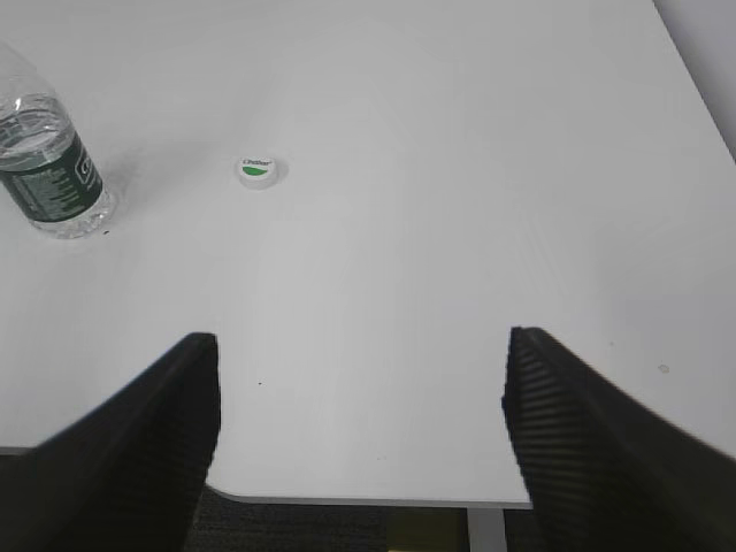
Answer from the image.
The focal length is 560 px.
The distance between the camera and the surface at (x=559, y=99) comes out to 523 mm.
Looking through the camera, the surface at (x=181, y=101) is about 512 mm away.
The depth of the surface at (x=634, y=381) is 365 mm.
Between the surface at (x=352, y=514) and the surface at (x=543, y=380), the object deeper in the scene is the surface at (x=352, y=514).
The surface at (x=559, y=99) lies at a distance from the surface at (x=10, y=407) of about 491 mm.
The surface at (x=498, y=411) has a depth from the camera of 351 mm.
